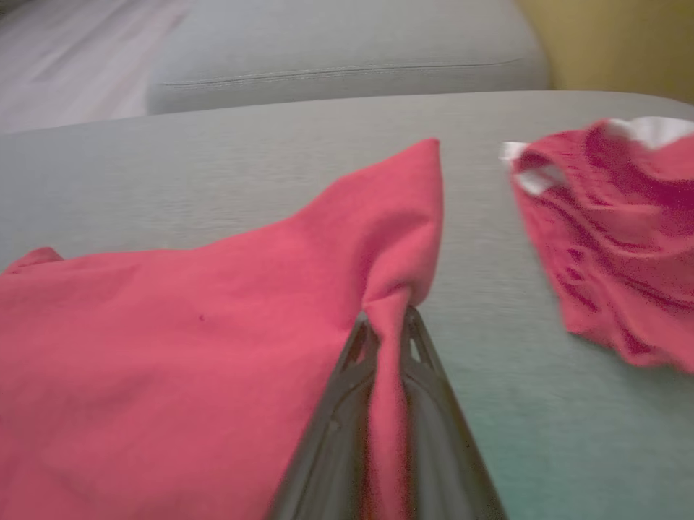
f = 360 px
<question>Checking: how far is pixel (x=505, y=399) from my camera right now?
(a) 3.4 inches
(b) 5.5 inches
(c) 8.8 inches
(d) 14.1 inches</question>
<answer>b</answer>
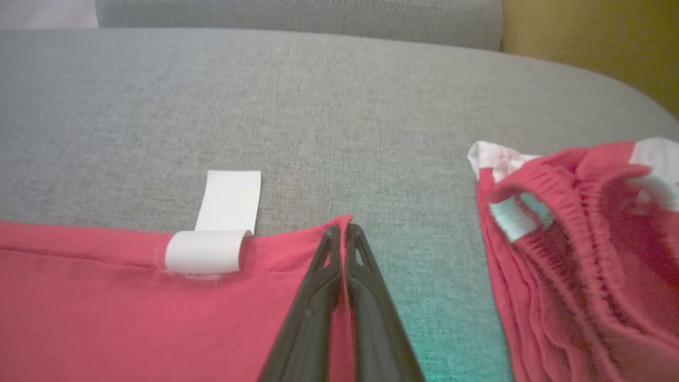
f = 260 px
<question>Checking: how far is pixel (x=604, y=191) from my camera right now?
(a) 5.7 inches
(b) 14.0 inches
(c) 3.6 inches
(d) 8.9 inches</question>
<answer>c</answer>
